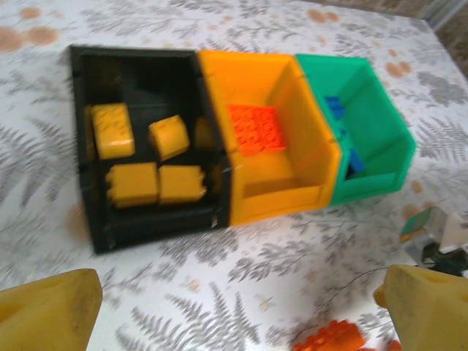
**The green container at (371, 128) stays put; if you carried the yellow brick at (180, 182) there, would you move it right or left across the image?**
right

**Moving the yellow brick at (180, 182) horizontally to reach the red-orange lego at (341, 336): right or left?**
right

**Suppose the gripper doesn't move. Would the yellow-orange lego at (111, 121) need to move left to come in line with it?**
no

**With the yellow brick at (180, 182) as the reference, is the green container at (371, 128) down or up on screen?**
up

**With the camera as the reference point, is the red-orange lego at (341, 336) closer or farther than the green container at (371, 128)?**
closer

